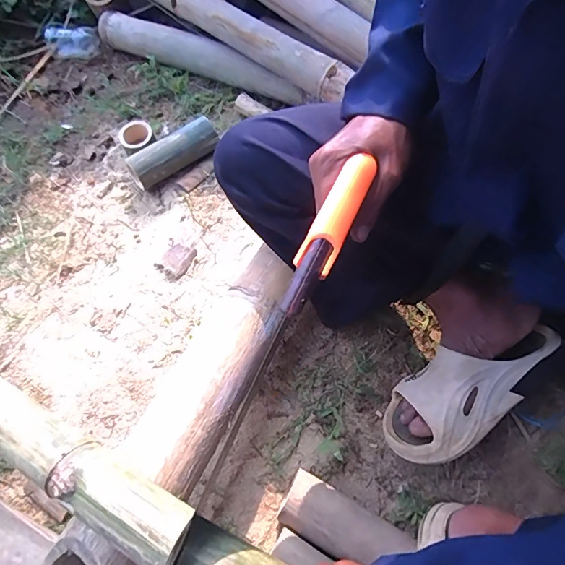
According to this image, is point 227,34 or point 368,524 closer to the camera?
point 368,524

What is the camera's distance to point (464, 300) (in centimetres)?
52.2

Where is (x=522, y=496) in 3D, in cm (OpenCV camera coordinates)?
(31.3, 27.8, 55.8)

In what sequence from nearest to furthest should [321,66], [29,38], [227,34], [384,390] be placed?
[384,390]
[321,66]
[227,34]
[29,38]

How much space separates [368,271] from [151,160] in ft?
1.39

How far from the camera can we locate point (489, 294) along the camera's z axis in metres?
0.52

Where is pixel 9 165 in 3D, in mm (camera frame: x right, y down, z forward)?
(-522, -224, 769)

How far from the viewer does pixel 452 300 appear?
52.7 cm

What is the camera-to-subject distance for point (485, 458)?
566 mm

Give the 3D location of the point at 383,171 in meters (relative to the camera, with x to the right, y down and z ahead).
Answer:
(0.084, -0.093, 0.344)

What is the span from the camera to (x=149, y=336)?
627 millimetres

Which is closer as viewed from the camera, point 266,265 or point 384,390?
point 266,265

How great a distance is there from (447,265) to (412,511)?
0.32 meters

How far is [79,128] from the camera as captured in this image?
2.623 ft

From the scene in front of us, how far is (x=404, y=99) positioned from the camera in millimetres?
340

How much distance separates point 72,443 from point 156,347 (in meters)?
0.25

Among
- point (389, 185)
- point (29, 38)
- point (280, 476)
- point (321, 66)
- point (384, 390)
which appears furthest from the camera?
point (29, 38)

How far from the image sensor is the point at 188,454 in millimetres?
428

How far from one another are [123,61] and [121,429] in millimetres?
746

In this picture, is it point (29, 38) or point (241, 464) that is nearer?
point (241, 464)

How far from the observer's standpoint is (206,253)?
678 millimetres

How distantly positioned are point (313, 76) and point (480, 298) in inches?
17.78

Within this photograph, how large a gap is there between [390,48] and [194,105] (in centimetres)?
56.8
